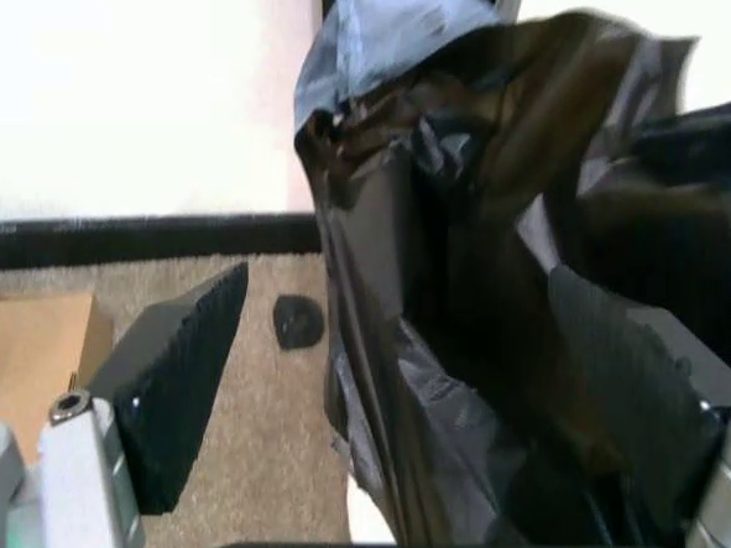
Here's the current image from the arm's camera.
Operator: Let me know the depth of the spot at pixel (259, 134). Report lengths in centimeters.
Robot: About 43.3 cm
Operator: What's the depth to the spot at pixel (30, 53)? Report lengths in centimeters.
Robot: About 33.8 cm
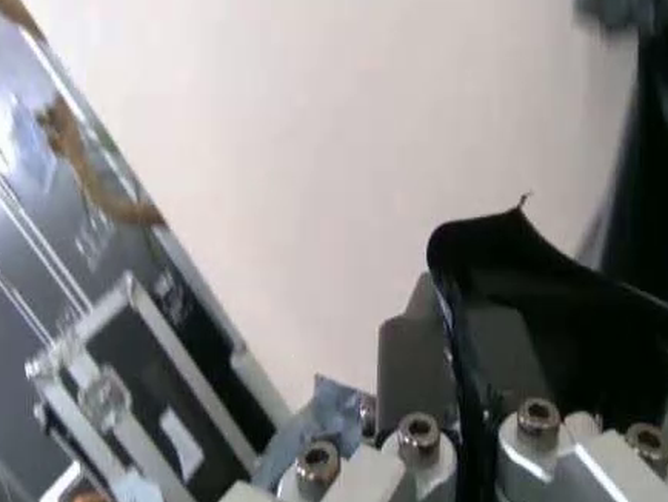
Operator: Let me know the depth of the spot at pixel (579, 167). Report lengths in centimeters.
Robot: About 33.5 cm
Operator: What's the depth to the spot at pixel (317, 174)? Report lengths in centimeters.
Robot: About 49.3 cm
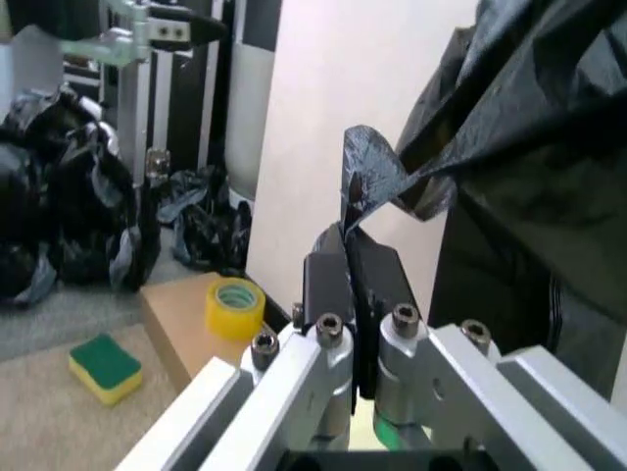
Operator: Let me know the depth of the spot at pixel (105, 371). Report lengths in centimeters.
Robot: About 52.9 cm
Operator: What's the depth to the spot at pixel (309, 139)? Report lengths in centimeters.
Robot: About 67.6 cm
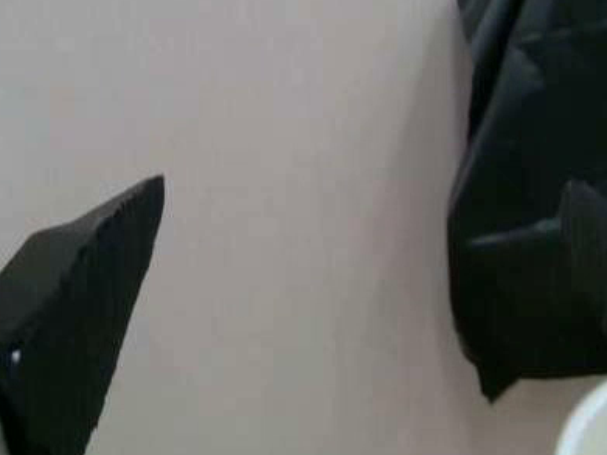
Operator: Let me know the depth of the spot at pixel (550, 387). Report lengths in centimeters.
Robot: About 54.4 cm
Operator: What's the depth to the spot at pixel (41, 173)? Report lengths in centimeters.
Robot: About 46.5 cm
